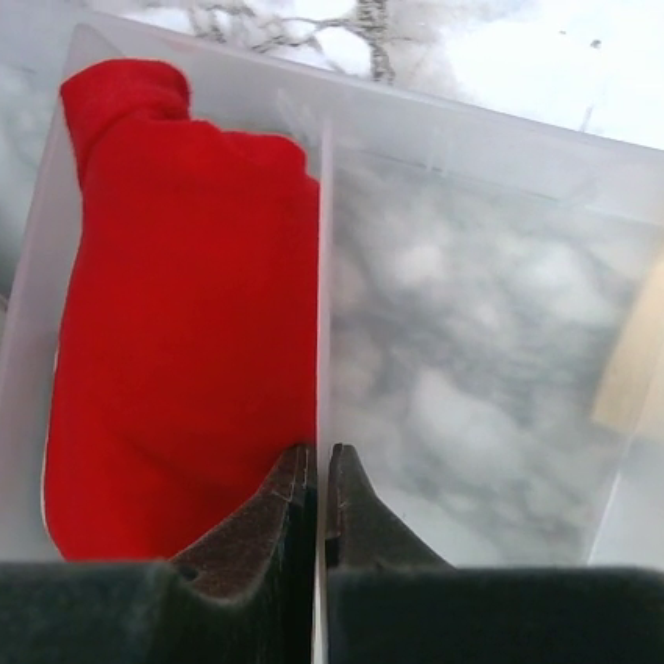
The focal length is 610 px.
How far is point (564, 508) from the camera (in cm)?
17.4
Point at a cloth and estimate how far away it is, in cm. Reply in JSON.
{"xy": [186, 374], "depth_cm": 14.2}
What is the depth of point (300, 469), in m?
0.121
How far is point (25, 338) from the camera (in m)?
0.178
